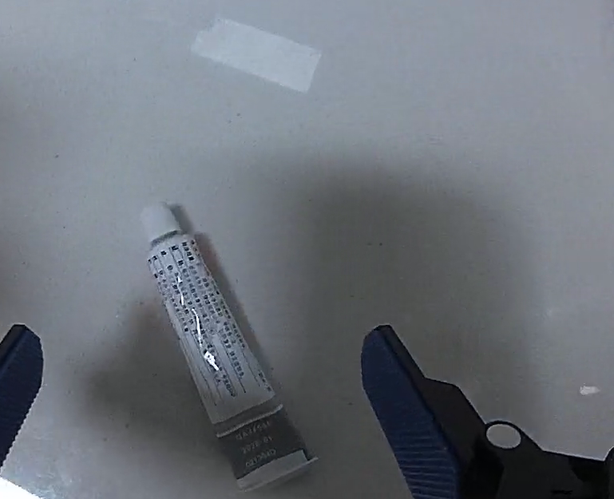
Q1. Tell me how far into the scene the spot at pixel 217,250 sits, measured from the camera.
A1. 183 mm or so.

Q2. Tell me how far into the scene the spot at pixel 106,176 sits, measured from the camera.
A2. 181 mm or so.

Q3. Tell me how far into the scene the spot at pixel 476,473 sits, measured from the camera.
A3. 76 mm or so.

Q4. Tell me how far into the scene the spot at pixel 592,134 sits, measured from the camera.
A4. 254 mm or so.

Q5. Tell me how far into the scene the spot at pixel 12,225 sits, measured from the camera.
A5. 166 mm or so.

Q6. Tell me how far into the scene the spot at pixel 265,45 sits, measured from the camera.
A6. 218 mm or so.

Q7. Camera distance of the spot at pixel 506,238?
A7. The depth is 216 mm.

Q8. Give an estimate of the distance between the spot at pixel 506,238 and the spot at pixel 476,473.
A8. 159 mm

